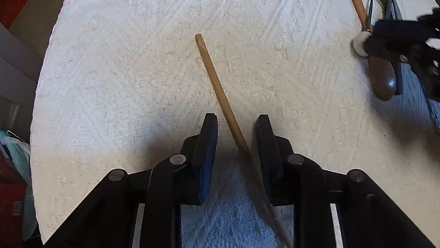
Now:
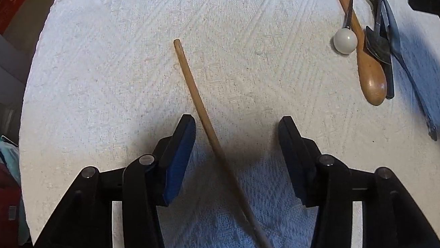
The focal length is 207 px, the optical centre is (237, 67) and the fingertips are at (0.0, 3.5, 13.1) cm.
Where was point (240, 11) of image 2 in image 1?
[259, 7]
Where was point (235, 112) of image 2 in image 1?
[257, 105]
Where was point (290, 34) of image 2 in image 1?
[307, 31]
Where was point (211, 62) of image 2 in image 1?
[232, 56]
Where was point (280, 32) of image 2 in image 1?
[298, 29]
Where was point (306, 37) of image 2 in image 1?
[322, 34]
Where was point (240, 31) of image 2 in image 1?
[260, 27]
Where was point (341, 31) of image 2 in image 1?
[354, 29]
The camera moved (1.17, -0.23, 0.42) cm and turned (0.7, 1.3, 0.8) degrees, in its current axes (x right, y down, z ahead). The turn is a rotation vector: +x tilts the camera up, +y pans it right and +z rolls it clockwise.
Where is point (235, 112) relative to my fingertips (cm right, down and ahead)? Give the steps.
Match in image 1: (257, 105)
Lens distortion: small
Corrected for the turn = (257, 105) rotated by (-0.7, -1.3, -0.8) degrees = (253, 107)
Disparity in x = 253 - 235 = 18 px
Pixels from centre = 253 - 237 = 16 px
Depth = (focal length × move right - pixels from centre × move ahead) / disparity = (207 × 1.17 - 16 × 0.42) / 18 = (242.19 - 6.72) / 18 = 235.47 / 18 = 13.1 cm
Right of the camera = (x - centre x) × depth / focal length = (235 - 237) × 13.1 / 207 = -0.1 cm
Down from the camera = (y - centre y) × depth / focal length = (112 - 67) × 13.1 / 207 = 2.8 cm
From the fingertips = (right, down, depth) - fingertips = (-0.1, 2.8, 13.1) - (0.0, 3.5, 13.1) = (-0.1, -0.7, 0.0) cm
Would closing now pinch that exact spot? yes
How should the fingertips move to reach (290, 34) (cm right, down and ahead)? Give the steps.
Match in image 1: (307, 31)
Lens distortion: too large to triangulate
Depth ≈ 16.4 cm
Right of the camera ≈ 4.4 cm
Down from the camera ≈ -2.7 cm
From the fingertips = (right, down, depth) - fingertips = (4.4, -2.7, 16.4) - (0.0, 3.5, 13.1) = (4.4, -6.2, 3.3) cm
Would closing now pinch that exact spot? no
